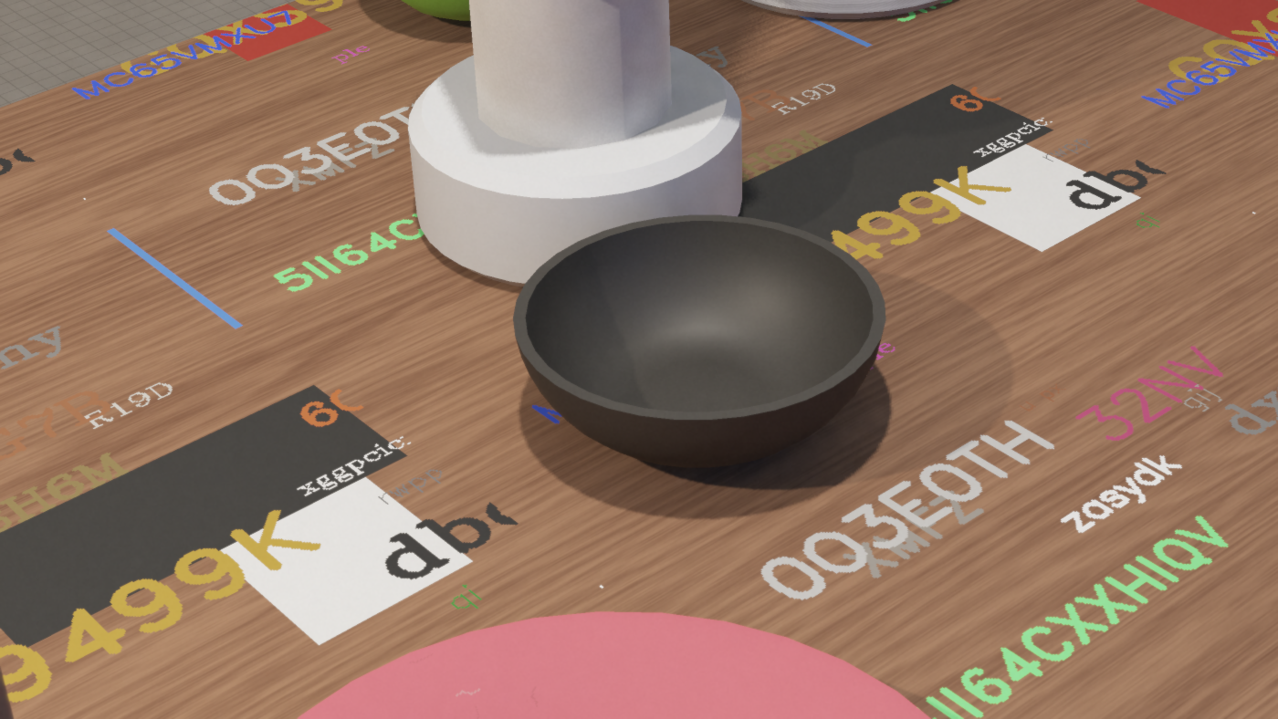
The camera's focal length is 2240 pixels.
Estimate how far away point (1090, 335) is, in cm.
57.3
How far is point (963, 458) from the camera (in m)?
0.533
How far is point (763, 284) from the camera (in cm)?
56.9
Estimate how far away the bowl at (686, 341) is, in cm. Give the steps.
Actual size ≈ 8.5 cm
Edge pixels: (517, 341), (880, 341)
Apparent size = 880 - 517 = 363 px
Depth = focal length × actual size / apparent size = 2240 × 8.5 / 363 = 52.5 cm
